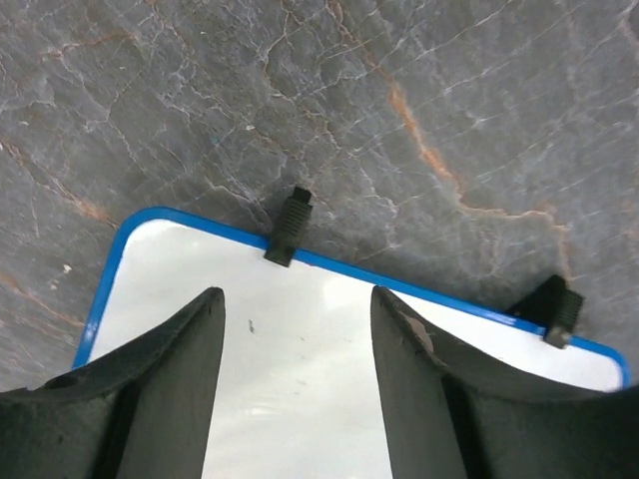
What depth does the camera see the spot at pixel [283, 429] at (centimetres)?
22.9 cm.
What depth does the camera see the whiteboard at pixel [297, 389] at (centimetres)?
22.5 cm.
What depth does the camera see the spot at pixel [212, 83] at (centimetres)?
18.0 cm.
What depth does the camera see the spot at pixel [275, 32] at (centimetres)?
16.6 cm.
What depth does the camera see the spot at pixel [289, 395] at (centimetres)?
22.5 cm.
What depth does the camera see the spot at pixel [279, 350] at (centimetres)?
21.8 cm.
